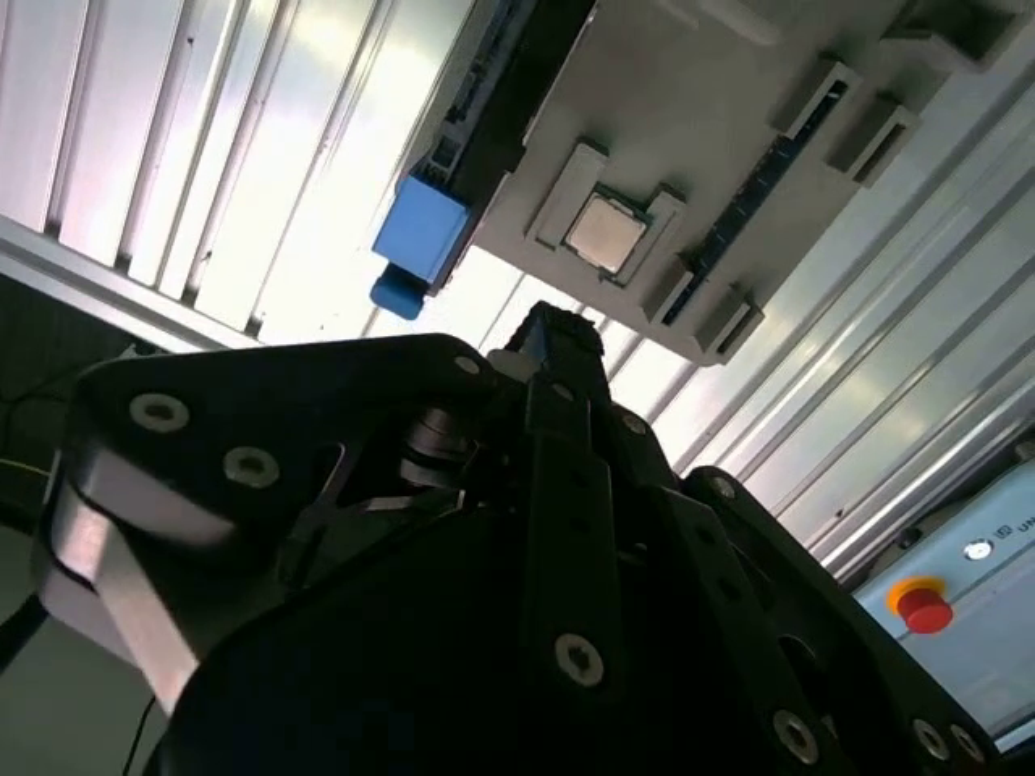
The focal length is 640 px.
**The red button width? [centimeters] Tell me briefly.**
Maybe 3 centimeters.

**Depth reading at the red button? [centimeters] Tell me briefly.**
40 centimeters or so.

